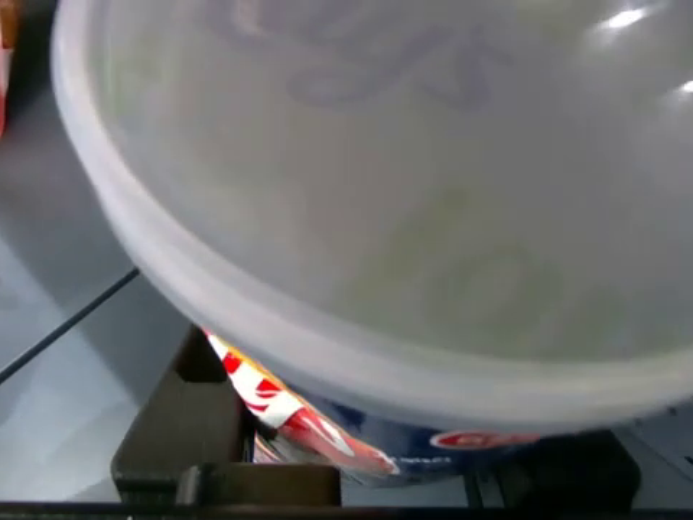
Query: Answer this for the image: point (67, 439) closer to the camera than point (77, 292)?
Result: yep
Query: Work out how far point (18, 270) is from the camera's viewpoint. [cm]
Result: 25.0 centimeters
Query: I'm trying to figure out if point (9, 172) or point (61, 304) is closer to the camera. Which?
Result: point (61, 304)
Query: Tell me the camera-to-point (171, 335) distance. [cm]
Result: 23.6 centimeters
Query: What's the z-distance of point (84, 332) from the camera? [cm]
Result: 23.5 centimeters
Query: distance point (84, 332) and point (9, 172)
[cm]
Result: 13.2 centimeters
